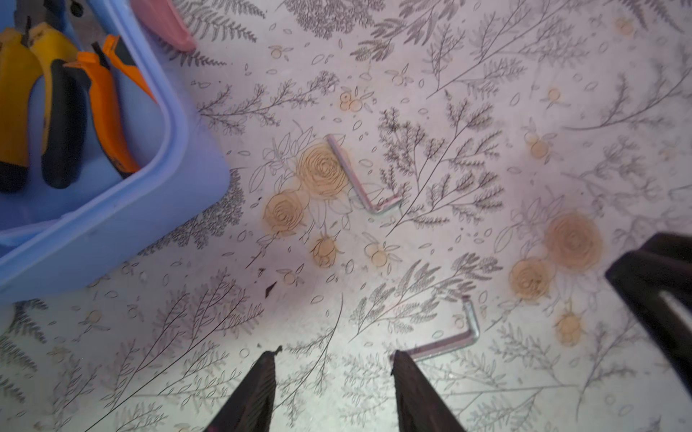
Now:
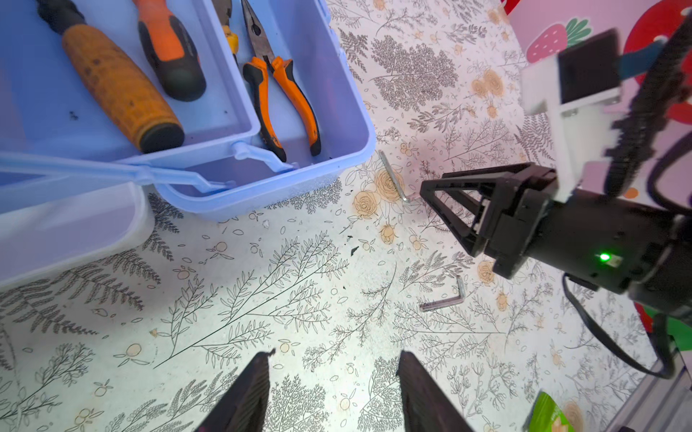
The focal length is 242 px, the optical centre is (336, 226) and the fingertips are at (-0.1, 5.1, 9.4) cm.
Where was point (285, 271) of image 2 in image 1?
[174, 335]
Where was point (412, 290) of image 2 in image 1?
[374, 334]
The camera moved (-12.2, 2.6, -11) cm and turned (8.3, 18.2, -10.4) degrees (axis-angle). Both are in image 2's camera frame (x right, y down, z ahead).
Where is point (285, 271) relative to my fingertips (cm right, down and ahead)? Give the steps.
Same point in image 1: (174, 335)
Lens distortion: small
Corrected for the turn = (174, 335) rotated by (-8.3, -18.2, 10.4) degrees = (-34, 378)
Shift in x = -34 - 285 = -319 px
Pixels from centre = -34 - 336 = -370 px
Depth = (focal length · move right - pixels from centre · move ahead) / shift = (242 · (-12.2) - (-370) · (-11)) / (-319) = (-2952.4 - 4070) / (-319) = -7022.4 / (-319) = 22.0 cm
Right of the camera ≈ -4.6 cm
Down from the camera ≈ 3.9 cm
From the fingertips = (right, down, depth) - fingertips = (-4.6, 3.9, 22.0) - (-0.1, 5.1, 9.4) = (-4.5, -1.2, 12.6) cm
Between the fingers? no
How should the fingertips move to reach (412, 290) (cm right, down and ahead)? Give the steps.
Same point in image 1: (374, 334)
Lens distortion: small
Corrected for the turn = (374, 334) rotated by (-8.3, -18.2, 10.4) degrees = (271, 380)
Shift in x = 271 - 412 = -141 px
Pixels from centre = 271 - 336 = -65 px
Depth = (focal length · move right - pixels from centre · move ahead) / shift = (242 · (-12.2) - (-65) · (-11)) / (-141) = (-2952.4 - 715) / (-141) = -3667.4 / (-141) = 26.0 cm
Right of the camera ≈ 8.2 cm
Down from the camera ≈ 6.5 cm
From the fingertips = (right, down, depth) - fingertips = (8.2, 6.5, 26.0) - (-0.1, 5.1, 9.4) = (8.3, 1.4, 16.6) cm
Between the fingers? no
